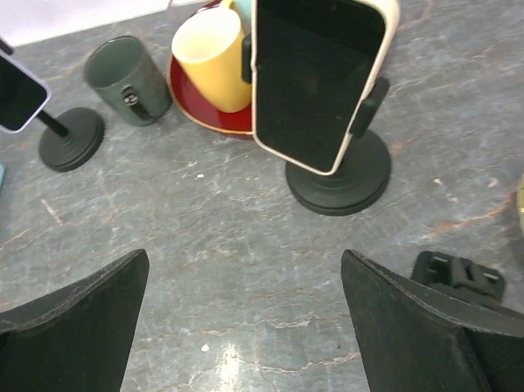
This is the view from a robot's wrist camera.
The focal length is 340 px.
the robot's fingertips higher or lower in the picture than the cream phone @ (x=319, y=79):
lower
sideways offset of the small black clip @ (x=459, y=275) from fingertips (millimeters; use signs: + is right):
+153
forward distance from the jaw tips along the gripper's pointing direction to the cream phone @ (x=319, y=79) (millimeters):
107
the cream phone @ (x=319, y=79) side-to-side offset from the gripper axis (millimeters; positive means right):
+45
